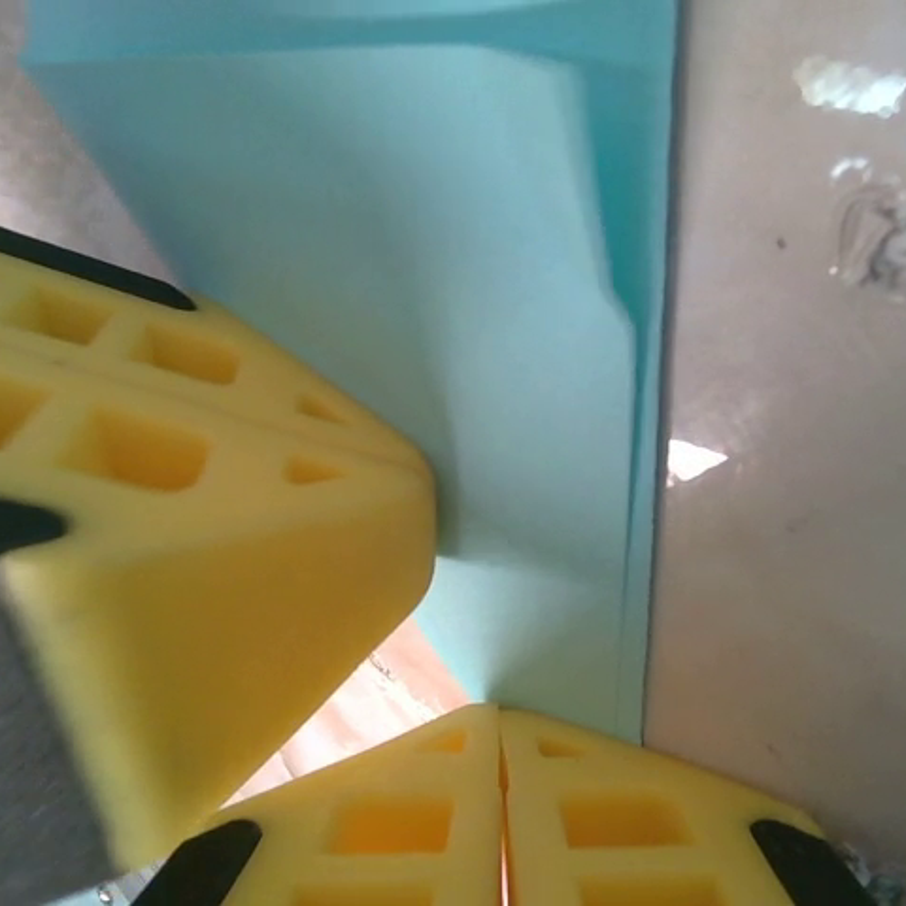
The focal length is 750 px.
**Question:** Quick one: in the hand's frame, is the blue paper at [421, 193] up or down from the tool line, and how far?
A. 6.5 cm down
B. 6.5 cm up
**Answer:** B. 6.5 cm up

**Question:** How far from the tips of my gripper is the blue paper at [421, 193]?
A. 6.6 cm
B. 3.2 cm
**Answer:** A. 6.6 cm

